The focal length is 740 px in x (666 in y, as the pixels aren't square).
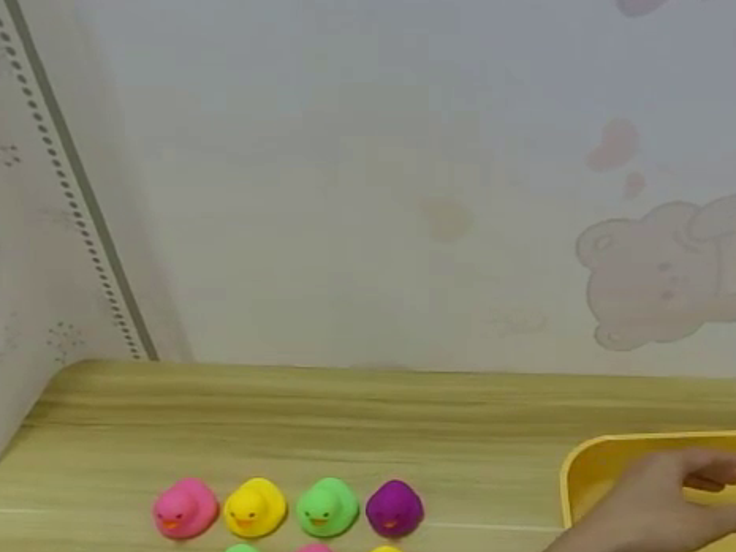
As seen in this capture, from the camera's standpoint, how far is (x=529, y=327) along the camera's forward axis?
64.1 cm

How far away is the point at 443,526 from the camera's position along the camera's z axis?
22.77 inches

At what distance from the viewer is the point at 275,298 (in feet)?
2.186

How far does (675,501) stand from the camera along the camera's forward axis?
432 millimetres

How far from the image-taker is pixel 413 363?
0.693 meters

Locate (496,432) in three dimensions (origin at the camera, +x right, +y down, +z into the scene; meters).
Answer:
(0.114, 0.157, 0.645)

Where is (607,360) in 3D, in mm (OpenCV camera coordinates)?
(221, 87, 658)

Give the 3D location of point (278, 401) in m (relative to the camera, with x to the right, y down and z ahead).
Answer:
(-0.081, 0.130, 0.695)

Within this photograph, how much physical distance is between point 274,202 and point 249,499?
0.253 m

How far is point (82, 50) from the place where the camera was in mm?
538

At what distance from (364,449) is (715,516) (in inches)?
12.38

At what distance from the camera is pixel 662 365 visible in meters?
0.660

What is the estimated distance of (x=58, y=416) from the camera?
0.711 meters

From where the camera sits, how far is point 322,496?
568 millimetres

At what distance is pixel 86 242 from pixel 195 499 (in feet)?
0.821
